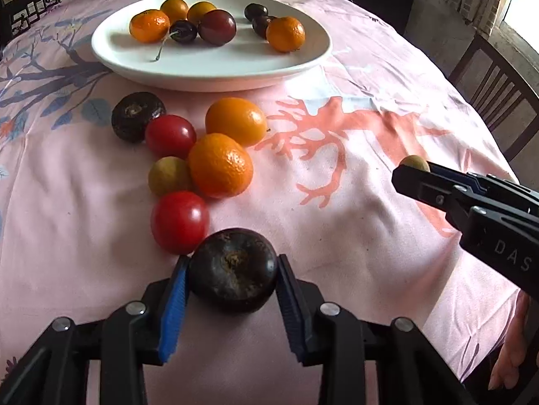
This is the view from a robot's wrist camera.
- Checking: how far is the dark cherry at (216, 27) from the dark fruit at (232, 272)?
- 227 mm
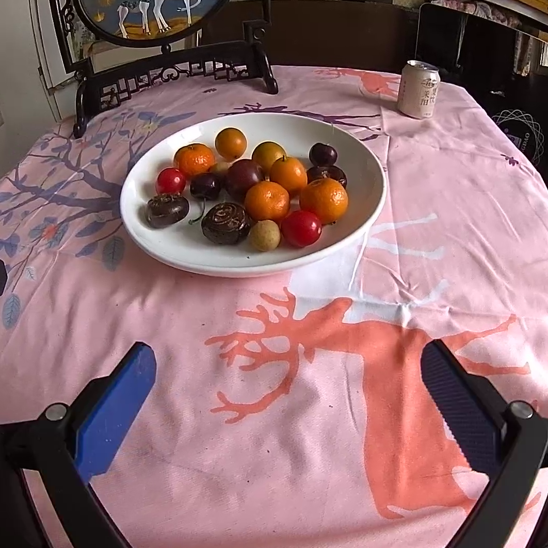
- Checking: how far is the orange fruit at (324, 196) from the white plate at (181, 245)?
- 128 mm
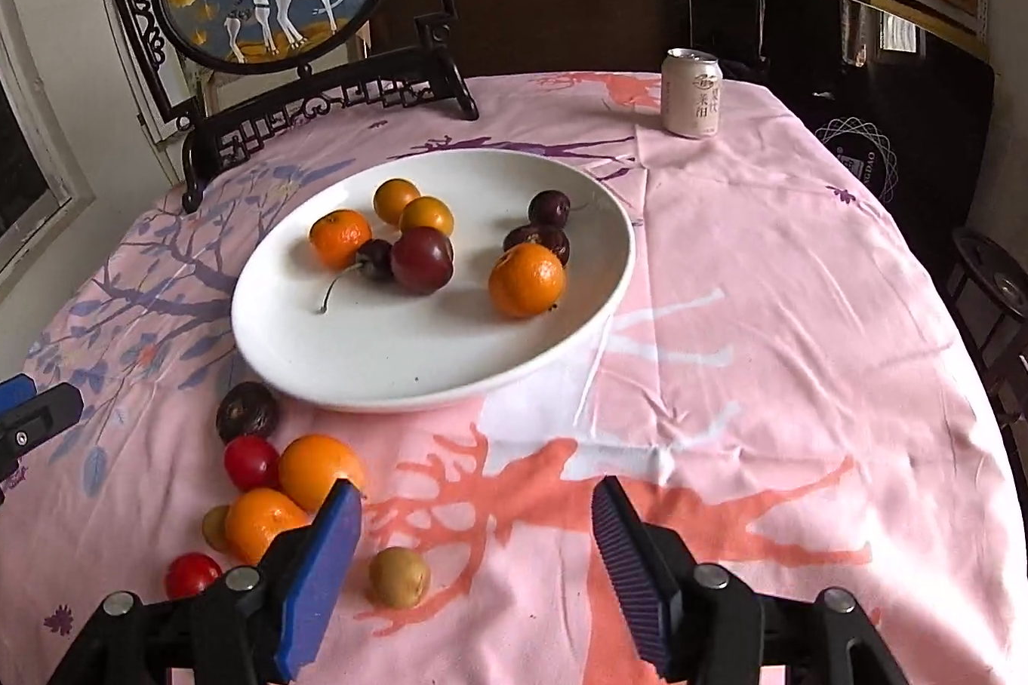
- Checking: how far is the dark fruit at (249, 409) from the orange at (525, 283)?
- 162 mm
